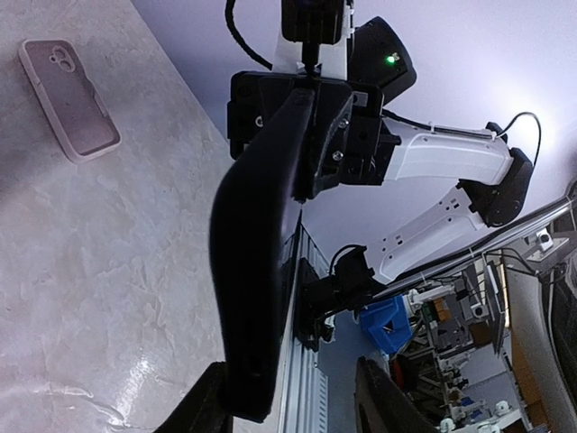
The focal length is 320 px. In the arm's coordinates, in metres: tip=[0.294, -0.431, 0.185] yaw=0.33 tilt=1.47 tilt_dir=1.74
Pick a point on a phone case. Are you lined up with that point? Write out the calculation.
Phone case: pixel (68, 99)
Where the gripper would land if it went straight down: (67, 407)
Error right in the image ≈ -0.153 m
Error up in the image ≈ 0.230 m
Image right, in the arm's axes = (cos(yaw), sin(yaw)) = (cos(0.33), sin(0.33)) = (0.946, 0.324)
Image up, in the arm's axes = (-sin(yaw), cos(yaw)) = (-0.324, 0.946)
Move = error right × image right + error up × image up = -0.153 × (0.946, 0.324) + 0.230 × (-0.324, 0.946) = (-0.219, 0.168) m
Target = tip + move = (0.294, -0.431) + (-0.219, 0.168) = (0.075, -0.263) m
Distance to move = √((-0.219)² + 0.168²) = 0.276 m
Lined up (within 0.02 m)? 0.276 ≥ 0.02, so no
